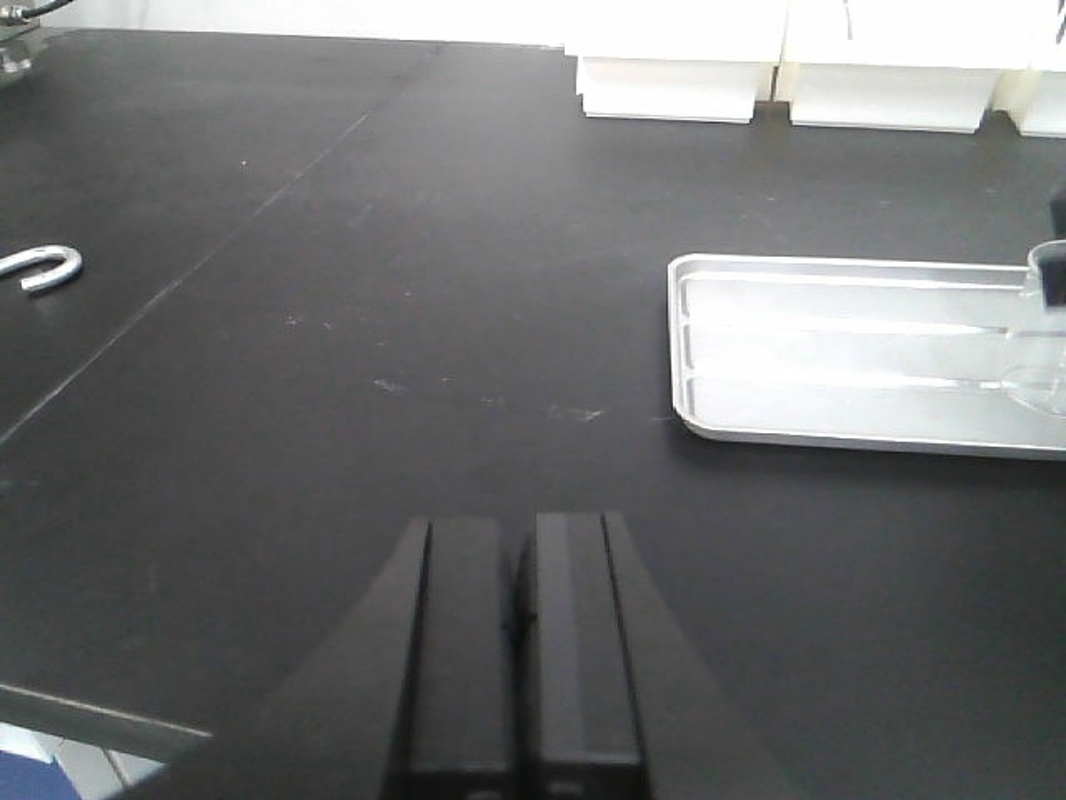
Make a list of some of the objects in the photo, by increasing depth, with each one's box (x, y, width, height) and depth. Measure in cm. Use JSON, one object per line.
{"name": "clear glass jar", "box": [1003, 240, 63, 175], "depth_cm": 39.0}
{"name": "silver metal tray", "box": [670, 255, 396, 203], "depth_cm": 39.9}
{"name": "white hook", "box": [0, 245, 82, 48], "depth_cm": 50.2}
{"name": "white plastic bin", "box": [775, 0, 259, 133], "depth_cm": 57.7}
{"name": "white plastic bin", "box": [993, 0, 73, 138], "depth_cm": 58.7}
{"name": "white plastic bin", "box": [566, 0, 220, 122], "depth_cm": 60.3}

